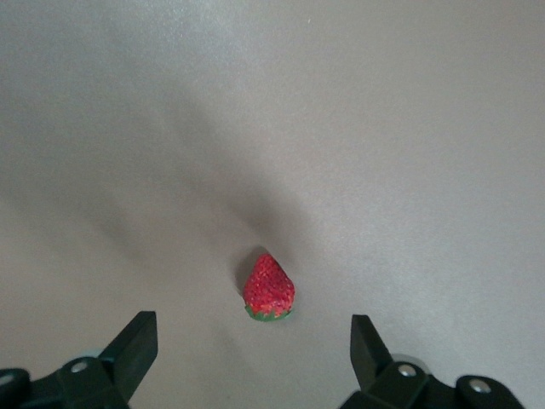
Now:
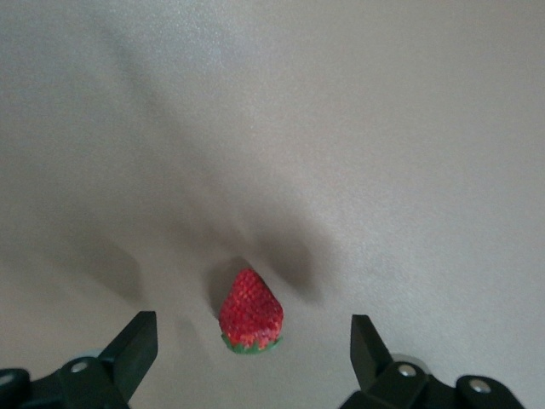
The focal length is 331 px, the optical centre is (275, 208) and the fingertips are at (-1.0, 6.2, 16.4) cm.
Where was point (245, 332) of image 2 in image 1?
[264, 303]
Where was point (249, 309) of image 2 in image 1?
[268, 285]
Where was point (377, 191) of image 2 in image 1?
[372, 190]
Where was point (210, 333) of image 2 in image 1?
[235, 306]
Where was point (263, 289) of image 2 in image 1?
[278, 270]
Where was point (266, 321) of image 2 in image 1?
[280, 294]
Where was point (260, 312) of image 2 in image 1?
[276, 287]
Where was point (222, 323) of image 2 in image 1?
[246, 296]
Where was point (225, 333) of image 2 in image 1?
[248, 304]
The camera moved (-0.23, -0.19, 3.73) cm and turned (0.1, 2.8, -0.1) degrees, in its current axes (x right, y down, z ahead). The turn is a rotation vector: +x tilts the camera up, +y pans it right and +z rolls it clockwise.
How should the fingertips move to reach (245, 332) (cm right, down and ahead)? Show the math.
Match in image 1: (264, 303)
Lens distortion: small
With the camera's turn undone = (264, 303) rotated by (-0.1, -2.8, 0.1) degrees = (248, 304)
Shift in y = 304 − 332 = -28 px
Pixels from centre = 304 − 208 = 96 px
Depth = (focal length × move down − pixels from centre × move ahead) ÷ shift = (331 × (-0.19) − 96 × 3.73) ÷ (-28) = (-62.89 − 358.08) ÷ (-28) = -420.97 ÷ (-28) = 15.0 cm
Right of the camera = (x − centre x) × depth ÷ focal length = (245 − 275) × 15.0 ÷ 331 = -1.4 cm
Down from the camera = (y − centre y) × depth ÷ focal length = (332 − 208) × 15.0 ÷ 331 = 5.6 cm
Offset = (right, down, depth) − fingertips = (-1.4, 5.6, 15.0) − (-1.0, 6.2, 16.4) = (-0.4, -0.6, -1.4) cm
Is that point where the fingertips would close? yes
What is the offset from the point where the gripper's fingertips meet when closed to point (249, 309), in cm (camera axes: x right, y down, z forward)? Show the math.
Match in image 1: (268, 285)
Lens distortion: small
With the camera's turn undone = (268, 285) rotated by (-0.1, -2.8, 0.1) degrees = (252, 286)
Shift in y = 286 − 309 = -23 px
Pixels from centre = 286 − 208 = 78 px
Depth = (focal length × move down − pixels from centre × move ahead) ÷ shift = (331 × (-0.19) − 78 × 3.73) ÷ (-23) = (-62.89 − 290.94) ÷ (-23) = -353.83 ÷ (-23) = 15.4 cm
Right of the camera = (x − centre x) × depth ÷ focal length = (249 − 275) × 15.4 ÷ 331 = -1.2 cm
Down from the camera = (y − centre y) × depth ÷ focal length = (309 − 208) × 15.4 ÷ 331 = 4.7 cm
Offset = (right, down, depth) − fingertips = (-1.2, 4.7, 15.4) − (-1.0, 6.2, 16.4) = (-0.2, -1.5, -1.0) cm
Is that point where the fingertips would close? maybe
